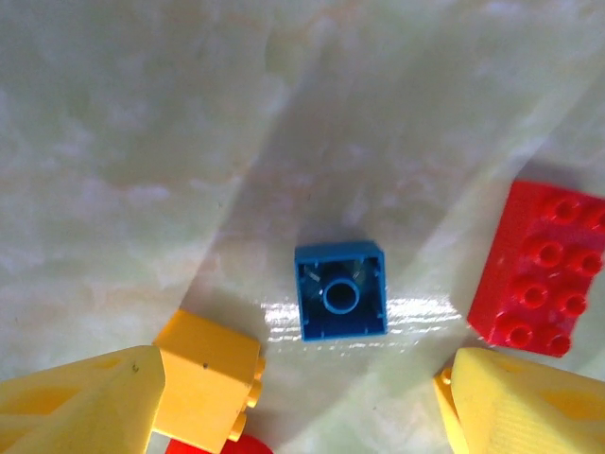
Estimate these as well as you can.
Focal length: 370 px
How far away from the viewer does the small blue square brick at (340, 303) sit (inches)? Around 5.5 in.
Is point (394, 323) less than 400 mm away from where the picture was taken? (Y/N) Y.
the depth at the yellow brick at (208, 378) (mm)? Around 130 mm.
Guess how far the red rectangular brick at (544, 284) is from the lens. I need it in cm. Around 13.8 cm.
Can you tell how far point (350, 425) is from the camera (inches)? Around 6.7 in.
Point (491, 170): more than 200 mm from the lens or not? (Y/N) N.
